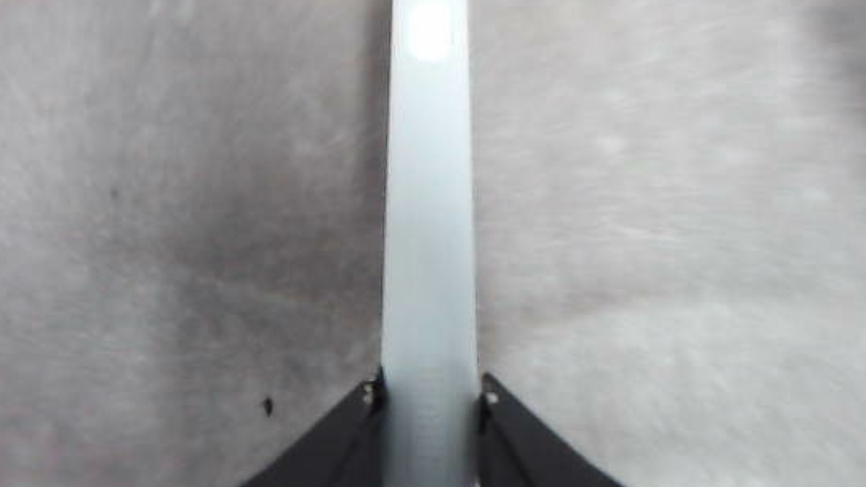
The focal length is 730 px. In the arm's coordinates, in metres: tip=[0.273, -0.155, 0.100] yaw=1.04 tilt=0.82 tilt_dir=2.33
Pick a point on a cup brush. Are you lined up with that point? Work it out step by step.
Cup brush: pixel (429, 235)
Going straight down, the gripper lands at: (429, 399)
Offset right in the picture ≈ -0.006 m
Offset up in the picture ≈ 0.023 m
Picture right, in the arm's axes = (cos(yaw), sin(yaw)) = (cos(1.04), sin(1.04)) = (0.506, 0.862)
Picture up, in the arm's axes = (-sin(yaw), cos(yaw)) = (-0.862, 0.506)
Move = offset right × picture right + offset up × picture up = -0.006 × (0.506, 0.862) + 0.023 × (-0.862, 0.506) = (-0.023, 0.006) m
Target = tip + move = (0.273, -0.155) + (-0.023, 0.006) = (0.250, -0.149) m
Distance to move = √((-0.023)² + 0.006²) = 0.024 m
Lined up (within 0.02 m)? 0.024 ≥ 0.02, so no
